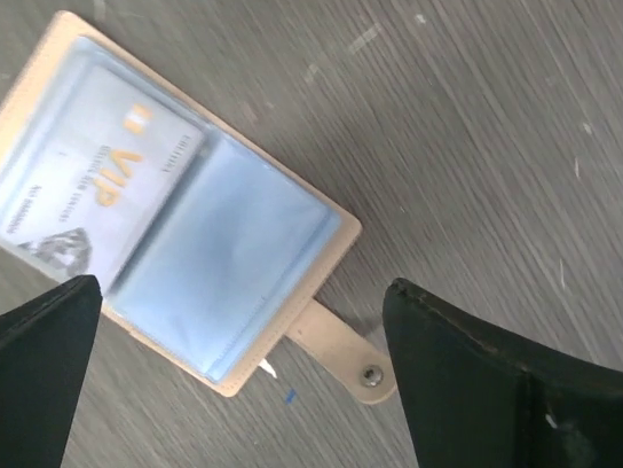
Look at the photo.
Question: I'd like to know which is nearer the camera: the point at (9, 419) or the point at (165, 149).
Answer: The point at (9, 419)

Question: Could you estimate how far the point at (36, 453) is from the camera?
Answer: 100 millimetres

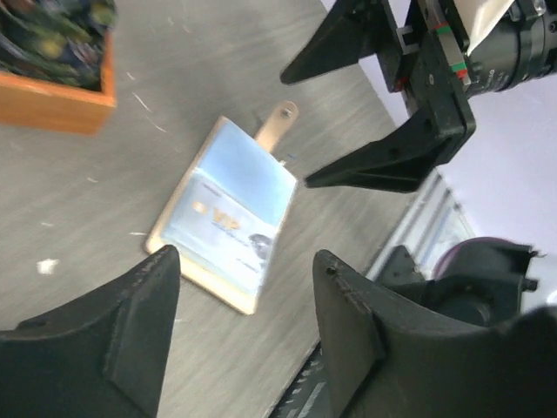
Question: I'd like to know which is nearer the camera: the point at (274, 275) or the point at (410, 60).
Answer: The point at (410, 60)

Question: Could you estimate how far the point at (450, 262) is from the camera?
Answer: 363 millimetres

